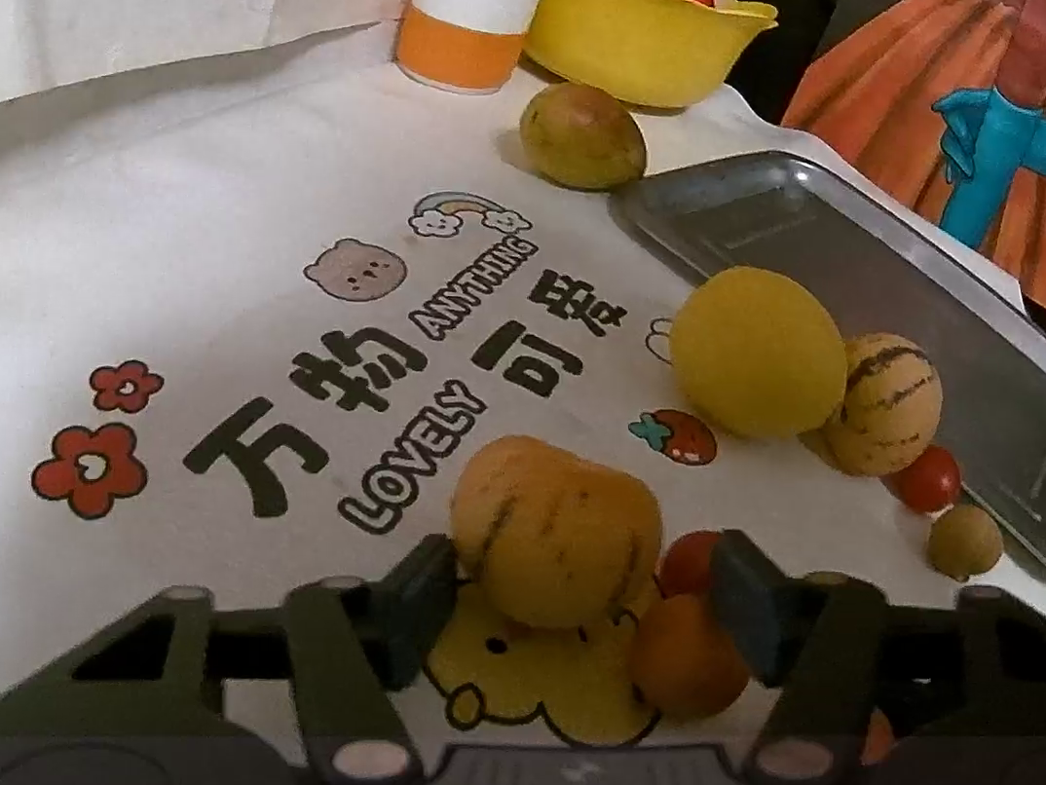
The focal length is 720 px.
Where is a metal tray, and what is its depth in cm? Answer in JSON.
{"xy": [1044, 449], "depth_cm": 32.3}
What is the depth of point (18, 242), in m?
0.192
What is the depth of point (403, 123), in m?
0.362
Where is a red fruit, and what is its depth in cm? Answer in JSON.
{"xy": [930, 484], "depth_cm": 25.0}
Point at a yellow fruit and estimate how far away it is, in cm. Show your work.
Location: (758, 353)
Opposite edges: (694, 291), (824, 421)
Size in pixels = sqrt((824 - 694)^2 + (421 - 291)^2) = 184 px
Actual size ≈ 6.2 cm
Depth = focal length * actual size / size in pixels = 720 * 6.2 / 184 = 24.3 cm
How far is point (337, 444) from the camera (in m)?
0.190
